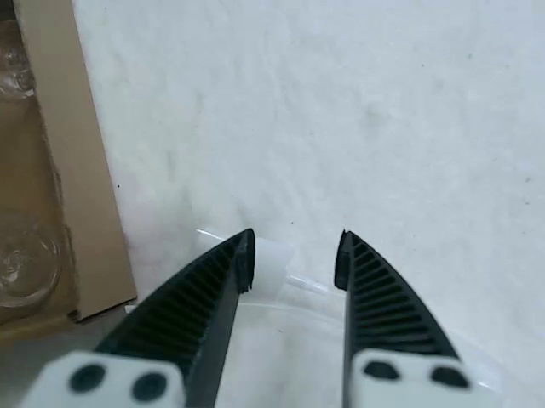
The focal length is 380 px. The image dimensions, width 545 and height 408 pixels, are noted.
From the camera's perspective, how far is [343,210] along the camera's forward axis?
18.0 centimetres

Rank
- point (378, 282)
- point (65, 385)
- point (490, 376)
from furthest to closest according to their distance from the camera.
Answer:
point (490, 376)
point (378, 282)
point (65, 385)

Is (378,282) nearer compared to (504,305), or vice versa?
(378,282)

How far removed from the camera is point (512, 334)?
6.73 inches

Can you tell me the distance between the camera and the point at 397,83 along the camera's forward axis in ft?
0.617

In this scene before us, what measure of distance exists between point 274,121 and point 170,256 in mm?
81

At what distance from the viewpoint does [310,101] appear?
188mm

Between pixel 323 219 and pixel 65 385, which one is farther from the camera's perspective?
pixel 323 219

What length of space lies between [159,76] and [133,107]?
20 millimetres

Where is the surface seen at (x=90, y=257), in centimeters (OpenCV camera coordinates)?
(-7.1, 2.0, 14.6)

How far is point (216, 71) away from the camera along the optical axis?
19.1 centimetres

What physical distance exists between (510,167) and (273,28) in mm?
133

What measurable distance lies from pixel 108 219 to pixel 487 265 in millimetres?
171

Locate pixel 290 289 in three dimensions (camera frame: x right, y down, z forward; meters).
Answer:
(0.005, 0.039, 0.176)

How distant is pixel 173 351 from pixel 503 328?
0.153 meters

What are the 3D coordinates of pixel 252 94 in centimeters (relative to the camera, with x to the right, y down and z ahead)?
(-1.3, -5.4, 18.9)

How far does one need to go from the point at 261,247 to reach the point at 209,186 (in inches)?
1.51

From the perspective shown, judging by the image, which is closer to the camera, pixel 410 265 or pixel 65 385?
pixel 65 385

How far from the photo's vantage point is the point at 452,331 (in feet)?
0.563

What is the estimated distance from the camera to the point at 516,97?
0.186 metres

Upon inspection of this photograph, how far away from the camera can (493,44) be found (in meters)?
0.190

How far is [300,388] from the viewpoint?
17.0 cm

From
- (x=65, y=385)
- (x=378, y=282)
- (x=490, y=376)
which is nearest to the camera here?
(x=65, y=385)
